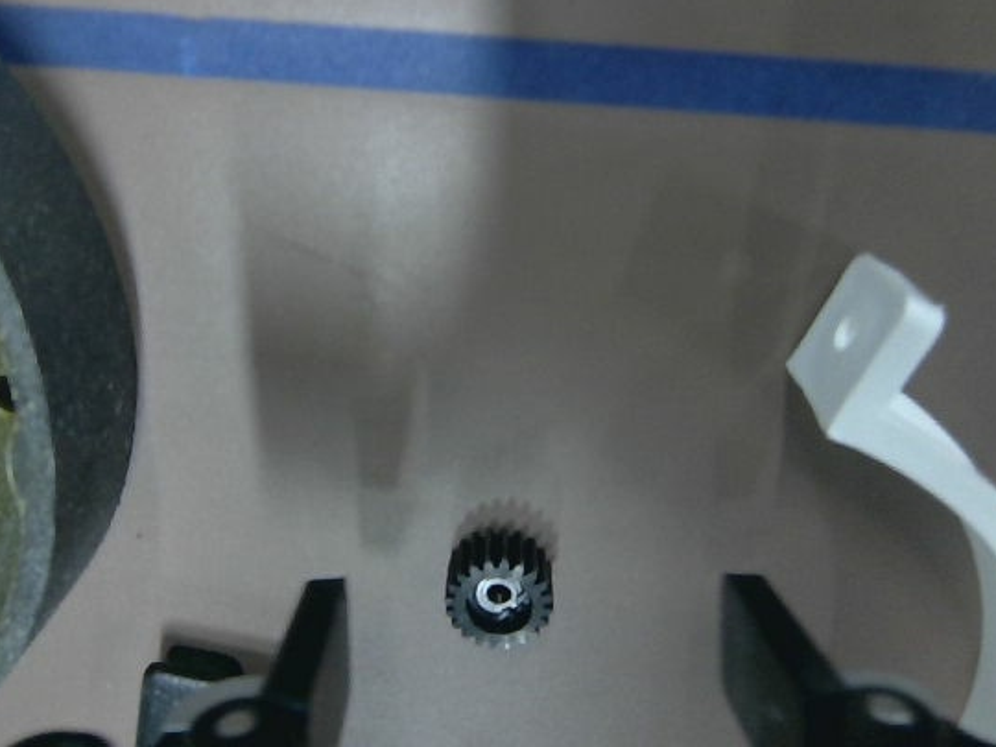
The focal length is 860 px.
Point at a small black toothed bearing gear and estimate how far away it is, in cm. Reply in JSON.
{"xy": [500, 594], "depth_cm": 17.4}
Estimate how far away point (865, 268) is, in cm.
14.7
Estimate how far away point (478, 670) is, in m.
0.189
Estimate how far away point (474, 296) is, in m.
0.159
